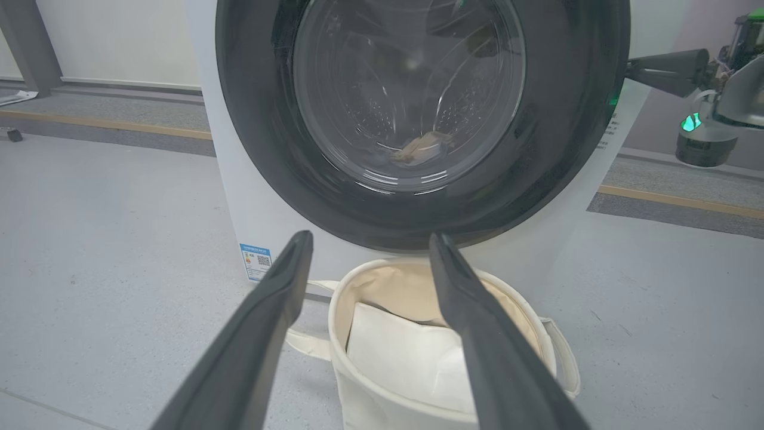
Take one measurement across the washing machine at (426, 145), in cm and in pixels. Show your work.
Actual size ≈ 57.7 cm
Endpoints: (214, 145), (621, 145)
Size in the image = 621 − 214 = 407 px
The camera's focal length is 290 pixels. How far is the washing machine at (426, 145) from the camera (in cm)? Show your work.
Distance from the camera = focal length × actual size / size in the image = 290 × 57.7 / 407 = 41.1 cm
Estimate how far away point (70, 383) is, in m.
0.490
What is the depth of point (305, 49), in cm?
37.5
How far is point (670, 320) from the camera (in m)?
0.673
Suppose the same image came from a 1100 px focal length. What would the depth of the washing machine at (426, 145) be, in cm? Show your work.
Distance from the camera = focal length × actual size / size in the image = 1100 × 57.7 / 407 = 155.9 cm
